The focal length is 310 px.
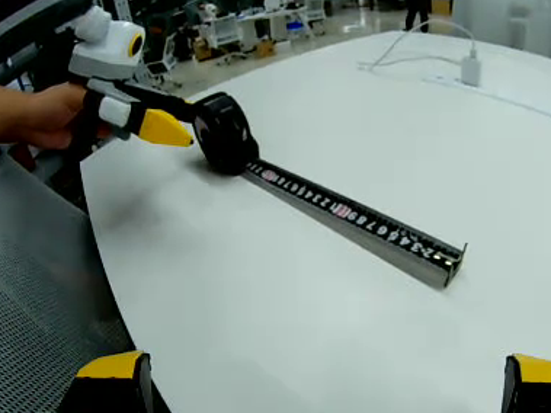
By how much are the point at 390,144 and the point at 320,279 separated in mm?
179

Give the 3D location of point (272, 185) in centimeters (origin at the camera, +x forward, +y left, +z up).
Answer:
(29.5, 0.3, 2.0)

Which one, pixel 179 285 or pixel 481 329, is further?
pixel 179 285

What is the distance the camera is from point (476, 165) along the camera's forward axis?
0.248 m

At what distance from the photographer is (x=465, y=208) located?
0.212 m

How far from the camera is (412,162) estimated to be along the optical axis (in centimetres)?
27.3

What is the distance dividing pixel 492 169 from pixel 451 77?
269 millimetres

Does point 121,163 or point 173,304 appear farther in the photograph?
point 121,163

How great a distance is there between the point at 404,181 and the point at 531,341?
17.2 cm

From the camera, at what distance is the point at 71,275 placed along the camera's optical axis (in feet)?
0.865

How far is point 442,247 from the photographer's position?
18.2 cm

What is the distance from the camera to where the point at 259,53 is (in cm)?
375.3

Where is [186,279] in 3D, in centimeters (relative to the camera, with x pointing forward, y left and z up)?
(23.0, 7.1, -5.7)

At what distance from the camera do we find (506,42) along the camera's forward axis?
2.418ft

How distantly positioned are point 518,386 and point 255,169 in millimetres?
299

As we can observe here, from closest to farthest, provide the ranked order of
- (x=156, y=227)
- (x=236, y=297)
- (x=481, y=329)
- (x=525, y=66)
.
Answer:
(x=481, y=329)
(x=236, y=297)
(x=156, y=227)
(x=525, y=66)

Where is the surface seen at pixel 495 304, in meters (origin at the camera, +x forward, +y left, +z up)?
(0.147, -0.132, -0.062)

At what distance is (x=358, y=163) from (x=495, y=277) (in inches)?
6.63

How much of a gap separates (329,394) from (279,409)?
0.028m

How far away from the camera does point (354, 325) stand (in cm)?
17.0

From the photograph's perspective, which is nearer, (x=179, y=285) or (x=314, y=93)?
(x=179, y=285)

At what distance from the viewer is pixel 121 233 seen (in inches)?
12.02

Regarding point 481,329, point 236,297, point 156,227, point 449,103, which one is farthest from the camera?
point 449,103
